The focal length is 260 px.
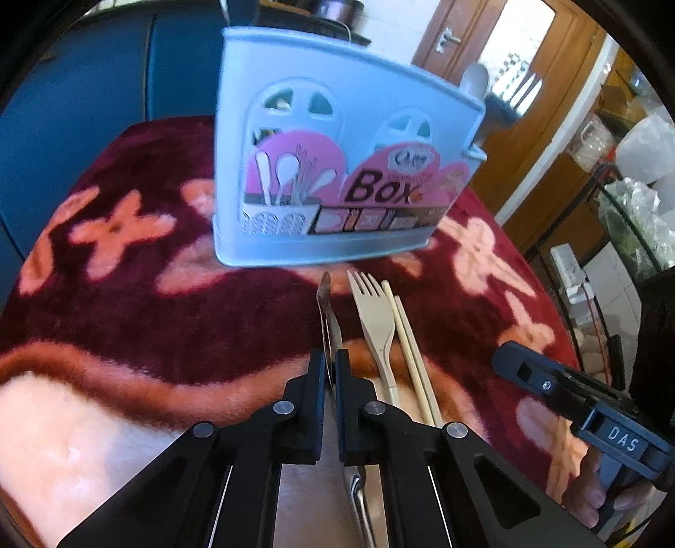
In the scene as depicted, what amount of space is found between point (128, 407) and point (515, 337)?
0.28 metres

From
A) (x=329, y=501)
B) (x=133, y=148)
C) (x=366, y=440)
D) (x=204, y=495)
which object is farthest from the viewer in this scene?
(x=133, y=148)

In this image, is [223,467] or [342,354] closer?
[223,467]

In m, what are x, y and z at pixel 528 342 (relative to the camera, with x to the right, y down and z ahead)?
(0.183, 0.050, 0.189)

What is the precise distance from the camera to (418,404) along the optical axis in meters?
0.13

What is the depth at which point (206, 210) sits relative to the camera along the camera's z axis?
0.610ft

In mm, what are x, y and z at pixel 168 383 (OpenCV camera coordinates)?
(-79, 46, 102)

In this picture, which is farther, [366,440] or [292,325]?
[292,325]

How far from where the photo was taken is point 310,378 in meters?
0.10

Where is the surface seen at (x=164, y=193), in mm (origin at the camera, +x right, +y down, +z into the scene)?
(-147, -84, 184)

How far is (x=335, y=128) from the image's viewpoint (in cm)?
10.4

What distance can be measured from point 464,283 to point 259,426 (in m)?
0.20

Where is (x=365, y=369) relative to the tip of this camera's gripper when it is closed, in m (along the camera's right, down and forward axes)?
(0.019, 0.009, 0.006)

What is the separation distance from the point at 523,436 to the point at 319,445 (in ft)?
0.57

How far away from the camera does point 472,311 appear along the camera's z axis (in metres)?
0.19

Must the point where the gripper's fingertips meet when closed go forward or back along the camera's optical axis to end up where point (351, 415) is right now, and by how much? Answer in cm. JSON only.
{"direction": "back", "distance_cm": 5.4}

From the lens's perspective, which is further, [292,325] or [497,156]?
[497,156]

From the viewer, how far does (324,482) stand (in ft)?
0.31

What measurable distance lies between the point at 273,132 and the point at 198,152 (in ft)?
0.65

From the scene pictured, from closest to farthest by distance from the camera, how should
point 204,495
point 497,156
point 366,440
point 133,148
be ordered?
1. point 204,495
2. point 366,440
3. point 133,148
4. point 497,156

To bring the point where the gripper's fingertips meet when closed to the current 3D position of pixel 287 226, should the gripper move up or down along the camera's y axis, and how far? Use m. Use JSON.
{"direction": "up", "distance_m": 0.071}

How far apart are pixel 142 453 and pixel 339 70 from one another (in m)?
0.19

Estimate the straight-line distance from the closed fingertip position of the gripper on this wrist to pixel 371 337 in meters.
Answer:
0.03

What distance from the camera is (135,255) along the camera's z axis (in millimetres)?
141

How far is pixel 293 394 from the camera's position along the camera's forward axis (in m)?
0.09

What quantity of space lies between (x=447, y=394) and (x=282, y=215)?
0.15 m

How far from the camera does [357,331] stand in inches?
5.93
